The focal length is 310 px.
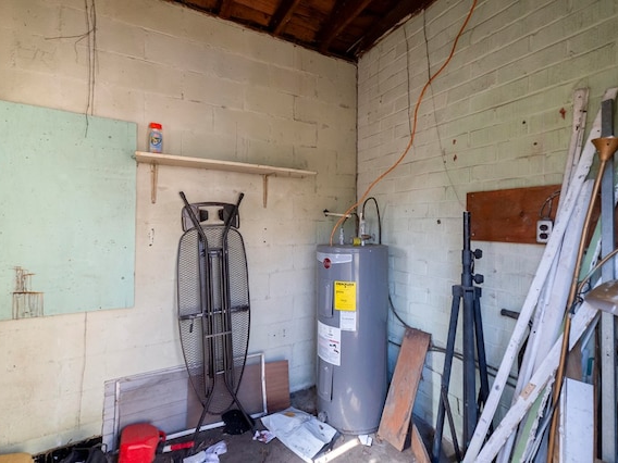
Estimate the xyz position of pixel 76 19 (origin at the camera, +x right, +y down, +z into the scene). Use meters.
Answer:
(-1.32, -1.22, 1.84)

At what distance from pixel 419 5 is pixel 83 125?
2.26 metres

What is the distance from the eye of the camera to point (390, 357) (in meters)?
2.33

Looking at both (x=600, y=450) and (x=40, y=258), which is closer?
(x=600, y=450)

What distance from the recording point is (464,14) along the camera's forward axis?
1.83 metres

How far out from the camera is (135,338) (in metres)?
1.99

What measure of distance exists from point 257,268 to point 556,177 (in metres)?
1.85

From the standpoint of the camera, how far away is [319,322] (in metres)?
2.12

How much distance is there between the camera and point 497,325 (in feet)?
5.39

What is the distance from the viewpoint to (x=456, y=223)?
6.08 ft

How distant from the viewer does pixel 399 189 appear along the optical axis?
7.40 feet

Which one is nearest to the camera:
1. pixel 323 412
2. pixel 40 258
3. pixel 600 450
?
pixel 600 450

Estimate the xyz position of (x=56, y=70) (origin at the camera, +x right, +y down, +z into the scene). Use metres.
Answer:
(-1.41, -0.90, 1.80)

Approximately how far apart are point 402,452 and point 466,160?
1.76 m

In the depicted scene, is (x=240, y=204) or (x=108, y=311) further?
(x=240, y=204)

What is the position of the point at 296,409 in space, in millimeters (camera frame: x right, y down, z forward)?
(-86, 1283, 2273)

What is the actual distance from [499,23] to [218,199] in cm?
194

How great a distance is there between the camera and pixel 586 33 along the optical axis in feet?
4.30

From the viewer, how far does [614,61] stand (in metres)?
1.23

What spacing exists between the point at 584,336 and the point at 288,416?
1.75 m

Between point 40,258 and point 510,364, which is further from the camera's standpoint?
point 40,258

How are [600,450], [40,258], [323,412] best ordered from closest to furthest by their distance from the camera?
[600,450] < [40,258] < [323,412]

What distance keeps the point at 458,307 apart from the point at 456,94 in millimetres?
1245
